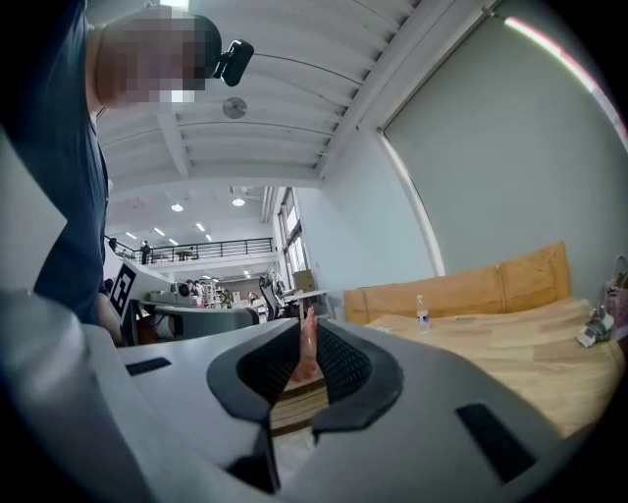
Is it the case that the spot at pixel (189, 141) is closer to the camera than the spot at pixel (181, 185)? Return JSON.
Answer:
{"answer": true}
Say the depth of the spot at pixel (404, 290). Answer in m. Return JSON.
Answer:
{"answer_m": 1.12}
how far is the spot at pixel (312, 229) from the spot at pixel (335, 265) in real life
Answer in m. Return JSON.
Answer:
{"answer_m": 1.04}
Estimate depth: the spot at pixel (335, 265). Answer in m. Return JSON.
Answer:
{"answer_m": 2.30}
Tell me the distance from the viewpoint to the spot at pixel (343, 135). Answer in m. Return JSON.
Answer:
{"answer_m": 1.59}
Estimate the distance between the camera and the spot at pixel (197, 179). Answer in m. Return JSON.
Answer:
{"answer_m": 1.63}
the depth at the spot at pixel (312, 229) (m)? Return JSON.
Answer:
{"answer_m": 3.02}
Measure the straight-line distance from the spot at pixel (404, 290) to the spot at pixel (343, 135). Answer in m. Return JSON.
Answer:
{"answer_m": 1.89}
